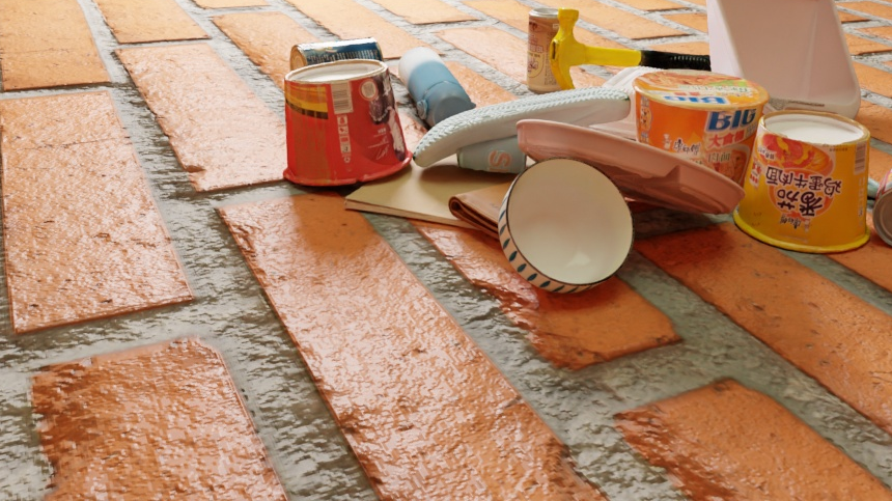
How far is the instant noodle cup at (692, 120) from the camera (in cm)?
105.7
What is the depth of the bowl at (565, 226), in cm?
82.4
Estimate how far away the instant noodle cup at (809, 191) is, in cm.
96.0
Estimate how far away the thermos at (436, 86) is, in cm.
124.7
